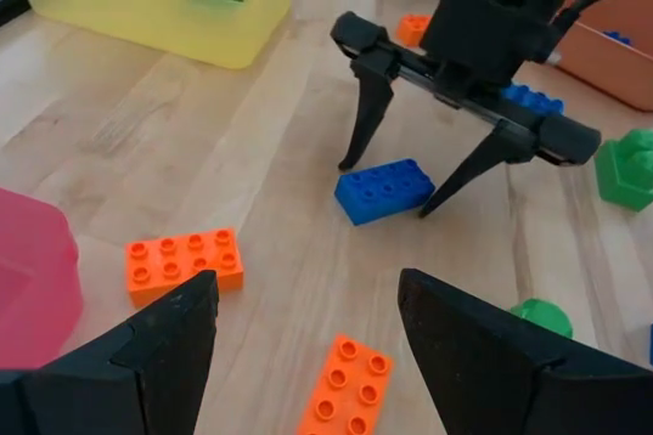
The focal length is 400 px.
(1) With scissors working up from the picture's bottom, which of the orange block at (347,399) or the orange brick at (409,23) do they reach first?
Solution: The orange block.
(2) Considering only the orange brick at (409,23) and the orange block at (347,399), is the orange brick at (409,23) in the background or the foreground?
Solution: The background.
